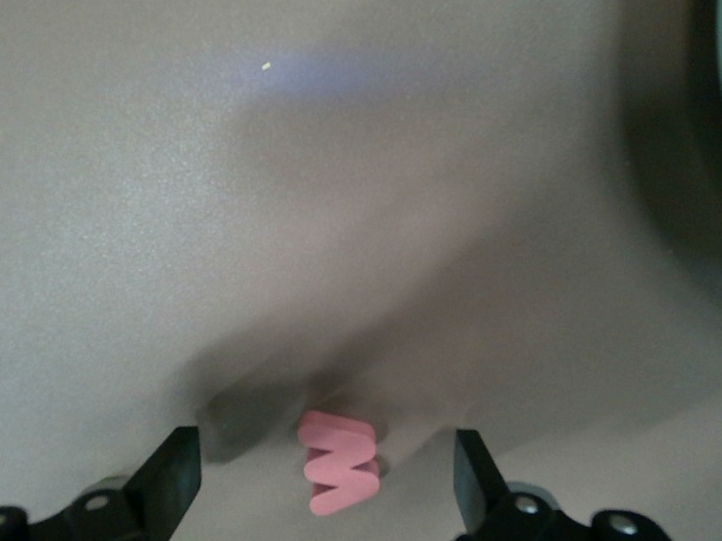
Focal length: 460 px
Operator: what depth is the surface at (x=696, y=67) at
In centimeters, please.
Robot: The distance between the lens and the surface at (x=696, y=67) is 12.2 centimeters.
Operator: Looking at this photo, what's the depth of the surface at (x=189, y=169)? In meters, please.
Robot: From the lens, the surface at (x=189, y=169) is about 0.130 meters away.
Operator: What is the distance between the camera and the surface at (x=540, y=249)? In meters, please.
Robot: The surface at (x=540, y=249) sits 0.136 meters from the camera.
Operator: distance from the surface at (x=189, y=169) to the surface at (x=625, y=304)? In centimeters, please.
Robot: The Euclidean distance from the surface at (x=189, y=169) to the surface at (x=625, y=304) measures 13.7 centimeters.
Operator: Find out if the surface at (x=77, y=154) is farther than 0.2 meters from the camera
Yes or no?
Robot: No
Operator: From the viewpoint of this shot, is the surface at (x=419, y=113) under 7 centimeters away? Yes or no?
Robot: No
